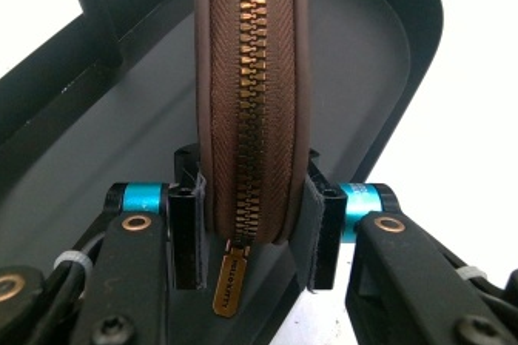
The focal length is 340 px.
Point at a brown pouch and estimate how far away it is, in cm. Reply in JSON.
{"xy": [252, 14], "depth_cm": 7.3}
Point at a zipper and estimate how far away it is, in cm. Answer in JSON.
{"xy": [252, 90], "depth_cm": 7.9}
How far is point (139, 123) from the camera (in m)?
0.175
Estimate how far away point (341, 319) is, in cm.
13.5
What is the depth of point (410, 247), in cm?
6.4
